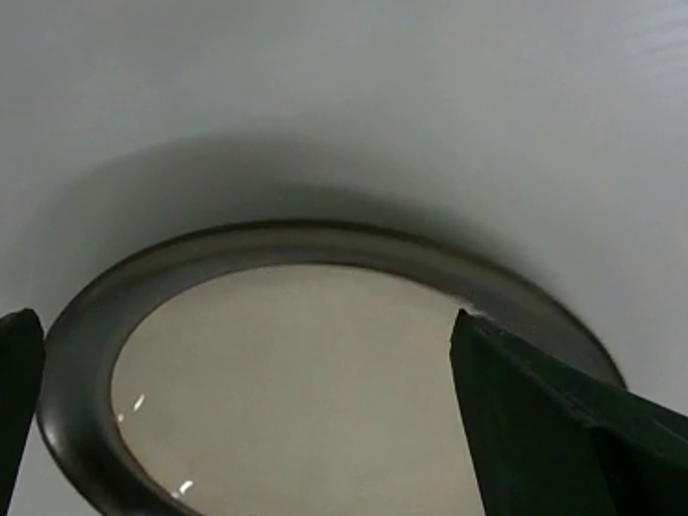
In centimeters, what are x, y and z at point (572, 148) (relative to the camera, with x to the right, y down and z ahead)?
(6.8, -3.3, 22.4)

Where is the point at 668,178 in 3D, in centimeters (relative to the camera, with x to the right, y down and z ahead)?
(9.8, -2.4, 22.8)

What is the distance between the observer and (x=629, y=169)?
227mm

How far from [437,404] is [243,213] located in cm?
11.6

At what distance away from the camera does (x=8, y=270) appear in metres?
0.27

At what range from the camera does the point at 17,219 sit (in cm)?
25.4

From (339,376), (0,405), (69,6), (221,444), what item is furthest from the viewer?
(221,444)

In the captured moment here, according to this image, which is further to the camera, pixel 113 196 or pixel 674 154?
pixel 113 196

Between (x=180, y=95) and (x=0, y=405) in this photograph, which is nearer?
(x=0, y=405)

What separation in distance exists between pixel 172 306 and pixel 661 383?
0.611ft

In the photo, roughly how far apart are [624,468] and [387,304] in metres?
0.19

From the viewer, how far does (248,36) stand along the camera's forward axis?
0.679ft

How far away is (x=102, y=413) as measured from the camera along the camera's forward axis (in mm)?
290

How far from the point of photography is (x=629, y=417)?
0.09m

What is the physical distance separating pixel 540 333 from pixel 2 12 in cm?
19.4

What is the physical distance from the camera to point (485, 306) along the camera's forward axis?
0.783ft

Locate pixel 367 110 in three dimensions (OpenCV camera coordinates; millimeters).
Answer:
(7, -45, 220)

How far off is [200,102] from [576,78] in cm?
11.1

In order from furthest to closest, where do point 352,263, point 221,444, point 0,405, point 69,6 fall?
point 221,444 > point 352,263 > point 69,6 > point 0,405

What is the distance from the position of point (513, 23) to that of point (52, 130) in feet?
0.48

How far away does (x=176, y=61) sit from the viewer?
21.3cm

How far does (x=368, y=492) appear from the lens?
1.112 feet

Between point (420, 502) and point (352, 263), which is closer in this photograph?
point (352, 263)
